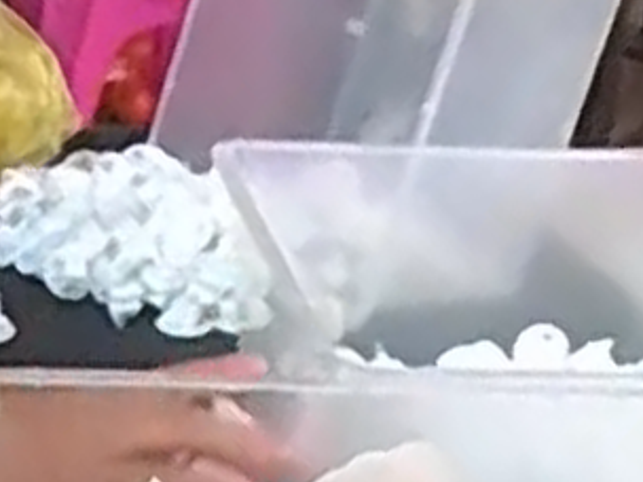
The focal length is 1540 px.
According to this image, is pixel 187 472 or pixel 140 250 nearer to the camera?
pixel 187 472

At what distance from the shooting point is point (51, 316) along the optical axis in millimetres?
966

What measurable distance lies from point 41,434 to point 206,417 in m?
0.087

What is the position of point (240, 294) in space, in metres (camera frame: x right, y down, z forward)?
(-0.049, 0.033, 0.934)

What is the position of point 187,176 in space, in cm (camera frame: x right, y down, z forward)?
(-9.5, -4.6, 108.8)

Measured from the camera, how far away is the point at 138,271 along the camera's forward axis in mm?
955

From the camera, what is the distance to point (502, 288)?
1042 millimetres

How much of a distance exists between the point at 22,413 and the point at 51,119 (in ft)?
1.327

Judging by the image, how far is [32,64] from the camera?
1.009m

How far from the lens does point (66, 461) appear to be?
0.671 meters

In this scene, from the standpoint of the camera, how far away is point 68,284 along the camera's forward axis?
3.158 ft

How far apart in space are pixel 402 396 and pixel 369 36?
24.39 inches

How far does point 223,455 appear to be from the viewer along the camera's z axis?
0.733 meters

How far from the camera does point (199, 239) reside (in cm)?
97.6

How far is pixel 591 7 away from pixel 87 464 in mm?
489

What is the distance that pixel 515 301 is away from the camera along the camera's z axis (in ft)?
3.423

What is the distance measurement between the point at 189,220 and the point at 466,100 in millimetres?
203

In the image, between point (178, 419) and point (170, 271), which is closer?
point (178, 419)

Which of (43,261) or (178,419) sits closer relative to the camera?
(178,419)

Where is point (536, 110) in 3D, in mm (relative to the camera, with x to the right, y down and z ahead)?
(140, -85, 1008)

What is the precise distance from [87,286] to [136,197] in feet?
0.271
